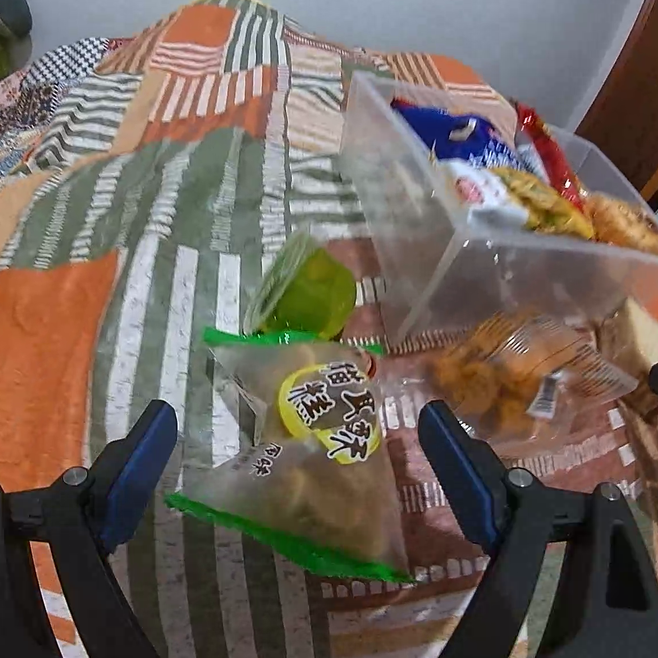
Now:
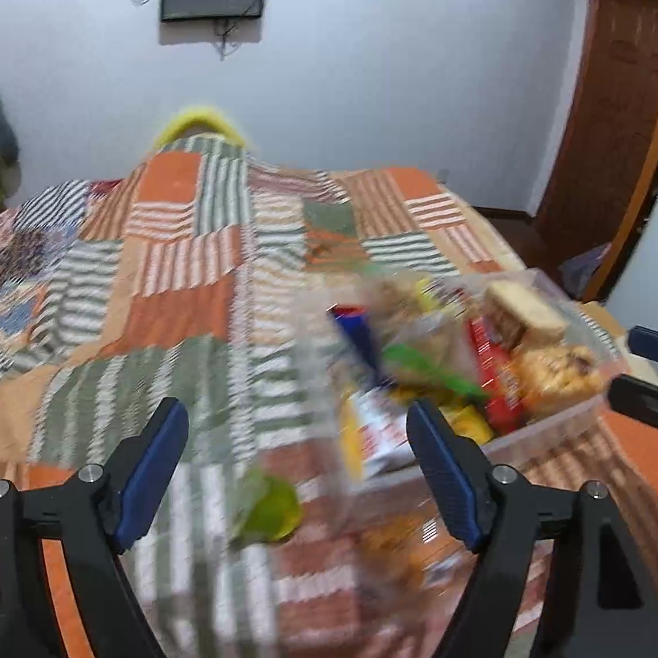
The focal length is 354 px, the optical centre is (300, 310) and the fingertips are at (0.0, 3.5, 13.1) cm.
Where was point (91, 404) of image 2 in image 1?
[87, 195]
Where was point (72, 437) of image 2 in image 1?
[57, 232]
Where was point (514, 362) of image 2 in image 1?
[590, 206]
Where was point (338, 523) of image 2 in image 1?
[401, 334]
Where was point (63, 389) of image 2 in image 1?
[56, 187]
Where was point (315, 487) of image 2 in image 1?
[365, 289]
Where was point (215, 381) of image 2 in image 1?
[243, 170]
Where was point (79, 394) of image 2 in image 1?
[75, 187]
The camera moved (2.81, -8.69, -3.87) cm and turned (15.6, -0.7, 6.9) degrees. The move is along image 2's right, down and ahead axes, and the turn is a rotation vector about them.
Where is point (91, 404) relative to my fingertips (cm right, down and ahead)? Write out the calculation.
In image 1: (87, 195)
Lens distortion: too large to triangulate
Depth ≈ 26.4 cm
Right of the camera ≈ -18.4 cm
Down from the camera ≈ 8.3 cm
Offset = (right, down, depth) − fingertips = (-18.4, 8.3, 26.4) − (0.0, 3.5, 13.1) = (-18.4, 4.8, 13.3) cm
Between the fingers? no
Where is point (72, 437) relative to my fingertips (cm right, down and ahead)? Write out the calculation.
In image 1: (57, 232)
Lens distortion: too large to triangulate
Depth ≈ 24.2 cm
Right of the camera ≈ -19.5 cm
Down from the camera ≈ 10.9 cm
Offset = (right, down, depth) − fingertips = (-19.5, 10.9, 24.2) − (0.0, 3.5, 13.1) = (-19.5, 7.4, 11.1) cm
Between the fingers? no
